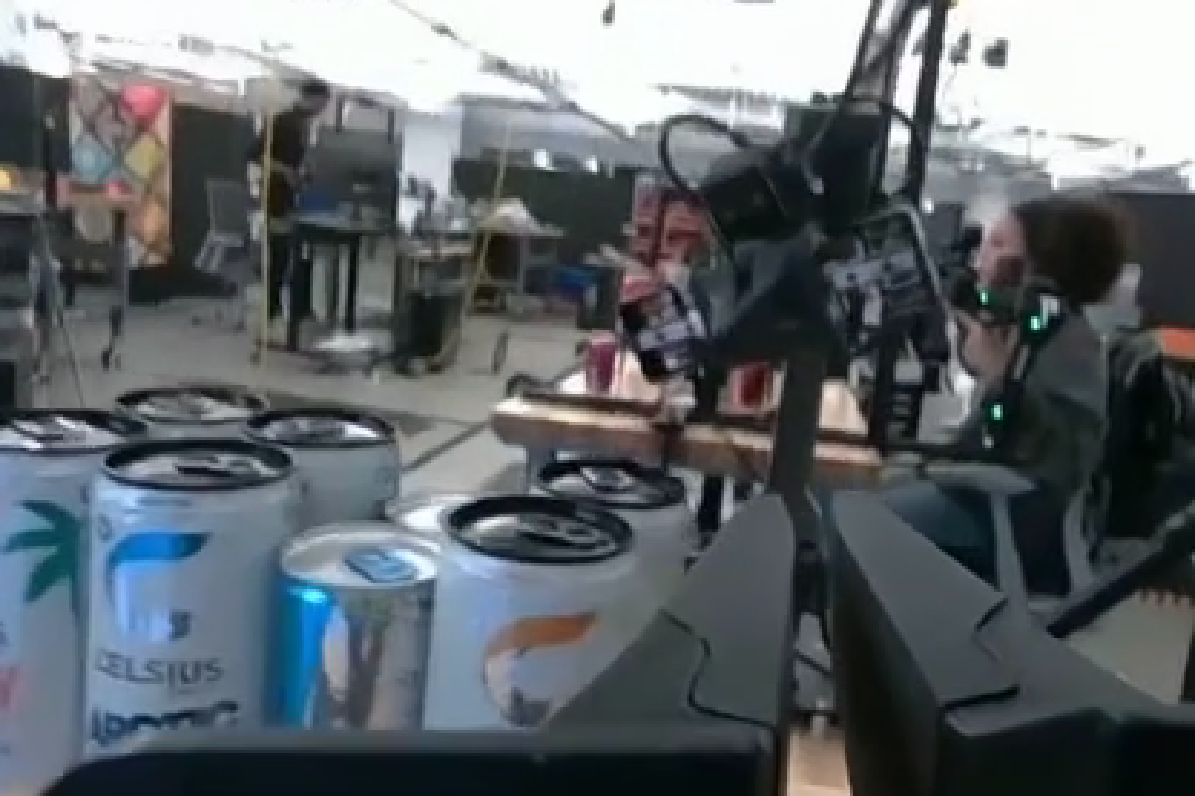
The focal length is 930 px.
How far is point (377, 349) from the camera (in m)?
5.761
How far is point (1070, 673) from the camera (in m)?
0.064
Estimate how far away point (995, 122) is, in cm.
493.3
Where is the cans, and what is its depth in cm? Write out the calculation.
Location: (219, 607)
Edge pixels: (89, 593), (270, 599)
Apparent span = √((270 − 89)² + (599 − 593)²) = 181 px
Physical span ≈ 4.9 cm
Distance from the camera = focal length × physical span / apparent span = 930 × 4.9 / 181 = 25.2 cm
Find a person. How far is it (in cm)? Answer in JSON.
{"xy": [1049, 389], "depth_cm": 200.7}
